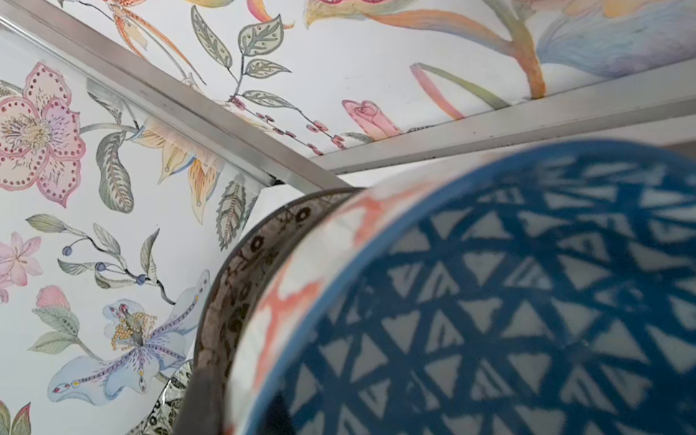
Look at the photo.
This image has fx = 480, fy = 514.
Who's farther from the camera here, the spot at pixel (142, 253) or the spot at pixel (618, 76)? the spot at pixel (142, 253)
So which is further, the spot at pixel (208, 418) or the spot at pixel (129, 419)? the spot at pixel (129, 419)
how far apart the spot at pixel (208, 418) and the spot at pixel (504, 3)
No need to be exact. 26 cm
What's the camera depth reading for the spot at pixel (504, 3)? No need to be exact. 28 cm
